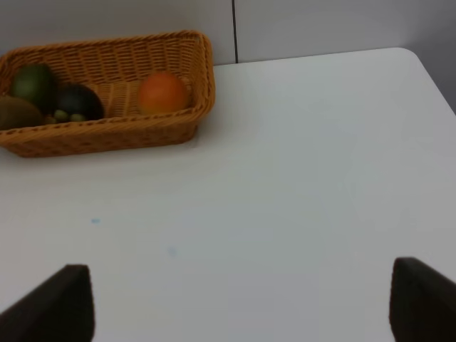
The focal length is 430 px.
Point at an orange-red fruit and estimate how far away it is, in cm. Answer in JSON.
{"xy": [164, 94], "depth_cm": 54.1}
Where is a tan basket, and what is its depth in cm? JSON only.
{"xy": [111, 65], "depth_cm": 62.8}
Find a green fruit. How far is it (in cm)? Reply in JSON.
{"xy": [33, 85], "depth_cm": 56.5}
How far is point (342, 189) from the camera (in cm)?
48.2
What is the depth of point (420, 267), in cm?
10.8
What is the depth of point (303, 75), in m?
0.64
